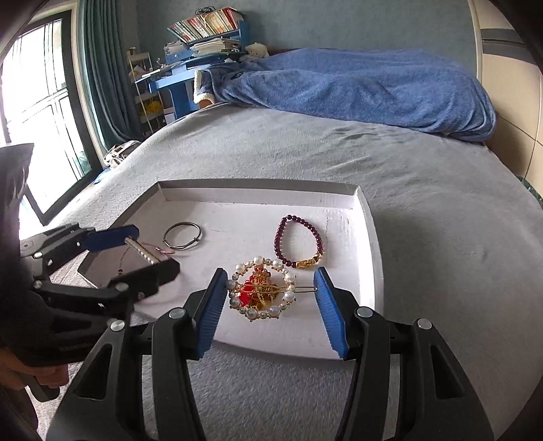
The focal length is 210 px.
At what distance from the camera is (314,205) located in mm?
253

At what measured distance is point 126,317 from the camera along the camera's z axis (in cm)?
8.5

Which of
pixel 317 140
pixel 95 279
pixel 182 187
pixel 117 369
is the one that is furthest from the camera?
pixel 317 140

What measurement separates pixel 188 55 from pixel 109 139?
994 millimetres

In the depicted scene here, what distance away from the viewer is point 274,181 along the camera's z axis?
25.1cm

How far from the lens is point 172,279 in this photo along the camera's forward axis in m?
0.13

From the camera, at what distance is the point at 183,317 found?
0.07 meters

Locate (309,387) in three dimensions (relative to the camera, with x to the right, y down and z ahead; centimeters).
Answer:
(2.8, 11.5, 11.0)

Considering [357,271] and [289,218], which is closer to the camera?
[357,271]

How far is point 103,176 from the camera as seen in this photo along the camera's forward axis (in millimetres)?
1324

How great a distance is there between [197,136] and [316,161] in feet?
1.28

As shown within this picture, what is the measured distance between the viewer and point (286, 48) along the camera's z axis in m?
1.17

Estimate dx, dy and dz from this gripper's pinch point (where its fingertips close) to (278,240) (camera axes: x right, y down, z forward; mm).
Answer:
(9, -19, 88)

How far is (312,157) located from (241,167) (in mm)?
138

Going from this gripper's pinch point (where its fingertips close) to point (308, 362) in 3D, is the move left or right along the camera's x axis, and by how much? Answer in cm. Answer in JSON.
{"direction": "right", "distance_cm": 2.8}

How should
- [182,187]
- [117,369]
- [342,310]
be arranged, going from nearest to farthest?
1. [117,369]
2. [342,310]
3. [182,187]

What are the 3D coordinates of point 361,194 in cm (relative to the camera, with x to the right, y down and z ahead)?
(10.3, -3.1, 21.5)

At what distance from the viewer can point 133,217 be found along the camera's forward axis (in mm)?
250

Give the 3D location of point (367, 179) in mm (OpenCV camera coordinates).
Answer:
(163, -72, 313)

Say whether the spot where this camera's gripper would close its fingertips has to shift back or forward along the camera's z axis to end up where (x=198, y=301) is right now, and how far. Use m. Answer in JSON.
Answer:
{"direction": "back", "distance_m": 0.047}

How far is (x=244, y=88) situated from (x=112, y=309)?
961 millimetres

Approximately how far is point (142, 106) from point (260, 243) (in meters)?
2.17

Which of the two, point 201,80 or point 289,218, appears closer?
point 289,218

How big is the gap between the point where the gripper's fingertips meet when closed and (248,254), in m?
0.08

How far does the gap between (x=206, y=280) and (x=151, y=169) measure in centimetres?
36.4

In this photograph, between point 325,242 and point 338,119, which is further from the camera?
point 338,119

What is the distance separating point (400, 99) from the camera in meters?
0.58
